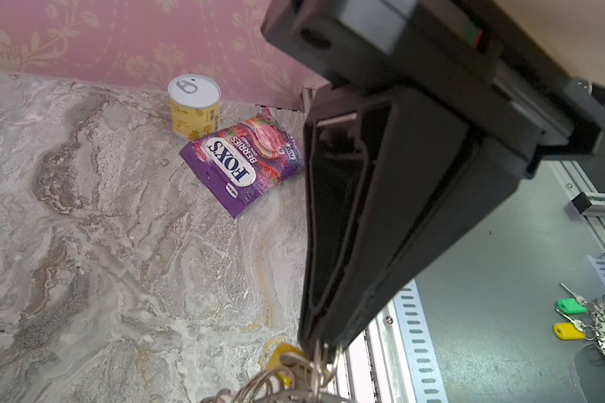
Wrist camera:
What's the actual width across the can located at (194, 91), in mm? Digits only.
71
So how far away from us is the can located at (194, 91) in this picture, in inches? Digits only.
20.8
